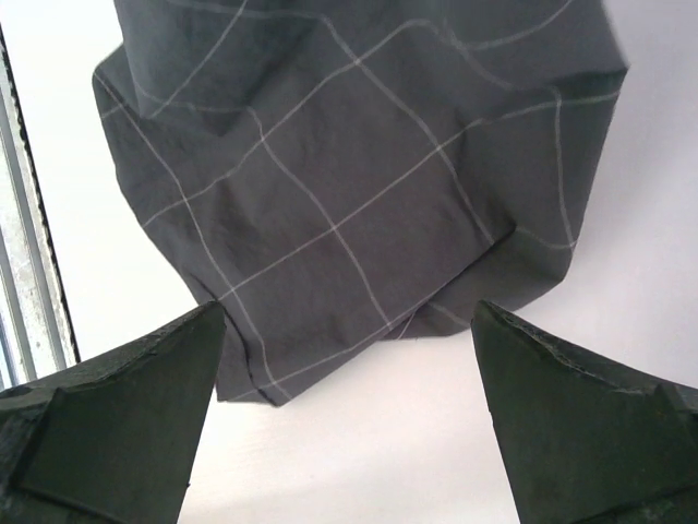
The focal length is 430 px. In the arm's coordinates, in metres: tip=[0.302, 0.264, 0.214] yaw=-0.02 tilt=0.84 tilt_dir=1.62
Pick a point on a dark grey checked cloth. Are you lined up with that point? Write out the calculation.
Dark grey checked cloth: at (354, 169)
Going straight down, the gripper lands at: (366, 270)
Error right in the image: about -0.010 m
Error up in the image: about 0.078 m
Image right, in the arm's axes = (cos(yaw), sin(yaw)) = (cos(-0.02), sin(-0.02)) = (1.000, -0.020)
Image up, in the arm's axes = (-sin(yaw), cos(yaw)) = (0.020, 1.000)
Move = error right * image right + error up * image up = -0.010 * (1.000, -0.020) + 0.078 * (0.020, 1.000) = (-0.008, 0.078) m
Target = tip + move = (0.302, 0.264) + (-0.008, 0.078) = (0.294, 0.342) m
Length of the move = sqrt((-0.008)^2 + 0.078^2) = 0.078 m
Lined up (within 0.02 m)? 0.078 >= 0.02, so no
